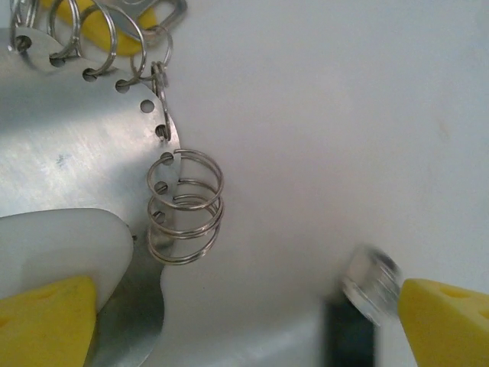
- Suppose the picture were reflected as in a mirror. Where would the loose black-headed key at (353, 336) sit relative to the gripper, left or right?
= left
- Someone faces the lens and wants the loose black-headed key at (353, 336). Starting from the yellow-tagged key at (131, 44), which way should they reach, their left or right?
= left
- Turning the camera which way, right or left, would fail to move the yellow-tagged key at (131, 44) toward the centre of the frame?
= right
